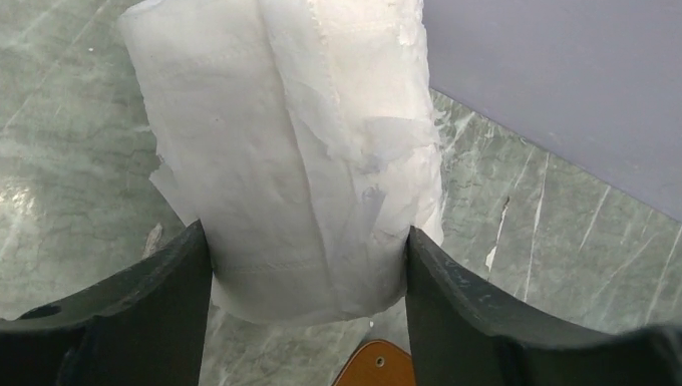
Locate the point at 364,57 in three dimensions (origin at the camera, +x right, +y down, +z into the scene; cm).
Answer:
(0.6, -3.7, 11.7)

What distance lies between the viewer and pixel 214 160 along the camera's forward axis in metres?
0.12

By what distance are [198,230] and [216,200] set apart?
0.01 metres

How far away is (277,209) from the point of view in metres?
0.12

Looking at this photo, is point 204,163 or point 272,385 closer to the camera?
point 204,163

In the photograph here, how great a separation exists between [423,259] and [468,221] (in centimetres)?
18.7

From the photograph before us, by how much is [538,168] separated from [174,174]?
0.28 metres

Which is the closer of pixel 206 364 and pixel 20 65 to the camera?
pixel 20 65

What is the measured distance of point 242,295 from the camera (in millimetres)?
135

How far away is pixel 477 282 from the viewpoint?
9.8cm

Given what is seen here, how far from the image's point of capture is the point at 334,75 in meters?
0.12

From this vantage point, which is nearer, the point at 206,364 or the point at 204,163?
the point at 204,163

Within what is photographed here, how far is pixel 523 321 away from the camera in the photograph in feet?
0.24

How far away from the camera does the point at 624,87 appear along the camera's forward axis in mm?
212

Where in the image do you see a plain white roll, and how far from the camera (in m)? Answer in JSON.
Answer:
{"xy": [288, 120], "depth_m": 0.116}

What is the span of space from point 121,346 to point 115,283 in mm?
21

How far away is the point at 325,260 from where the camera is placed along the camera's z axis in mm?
127

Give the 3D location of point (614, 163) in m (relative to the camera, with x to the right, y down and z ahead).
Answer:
(0.202, -0.022, 0.323)
